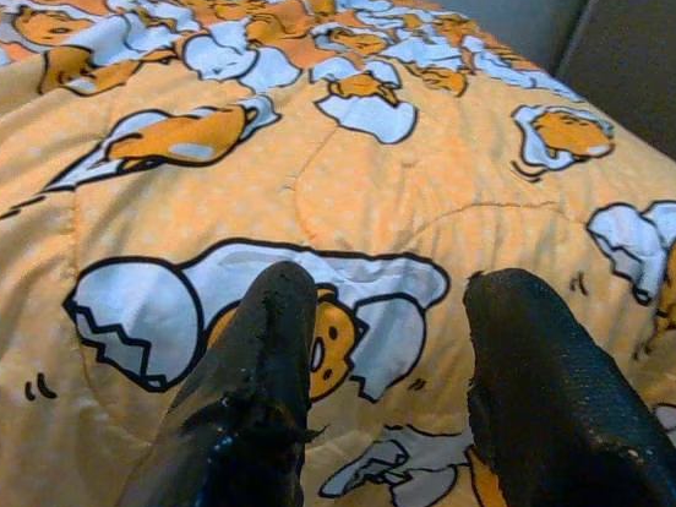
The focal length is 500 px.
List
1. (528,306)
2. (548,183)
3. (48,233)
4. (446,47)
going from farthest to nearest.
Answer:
(446,47) → (548,183) → (48,233) → (528,306)

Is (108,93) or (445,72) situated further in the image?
(445,72)

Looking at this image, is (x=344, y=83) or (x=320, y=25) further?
(x=320, y=25)

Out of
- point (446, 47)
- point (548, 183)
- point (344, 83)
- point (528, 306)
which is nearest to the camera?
point (528, 306)

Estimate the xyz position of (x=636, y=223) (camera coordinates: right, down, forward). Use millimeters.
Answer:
(316, -31, 513)

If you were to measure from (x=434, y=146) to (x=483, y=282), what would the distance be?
1.562 feet

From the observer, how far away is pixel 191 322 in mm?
379

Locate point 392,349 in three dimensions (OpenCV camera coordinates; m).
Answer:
(0.047, 0.084, 0.427)

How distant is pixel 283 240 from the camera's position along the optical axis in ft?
1.348

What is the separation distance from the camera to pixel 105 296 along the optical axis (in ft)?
1.185

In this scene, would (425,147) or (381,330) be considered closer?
(381,330)

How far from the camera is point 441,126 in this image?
589 millimetres

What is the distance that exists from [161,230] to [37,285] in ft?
0.297

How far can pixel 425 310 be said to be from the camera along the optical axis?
16.83 inches

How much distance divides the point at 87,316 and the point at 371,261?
21.9 centimetres

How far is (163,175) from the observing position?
1.366ft

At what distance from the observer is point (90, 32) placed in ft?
1.941

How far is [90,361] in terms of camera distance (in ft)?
1.196

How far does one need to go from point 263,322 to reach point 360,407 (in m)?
0.392

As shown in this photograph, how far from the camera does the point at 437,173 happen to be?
1.665ft

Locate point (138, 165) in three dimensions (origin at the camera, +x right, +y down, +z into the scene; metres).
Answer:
(-0.161, -0.071, 0.405)

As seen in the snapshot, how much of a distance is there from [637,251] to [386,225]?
0.272 meters

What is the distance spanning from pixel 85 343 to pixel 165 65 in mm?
379
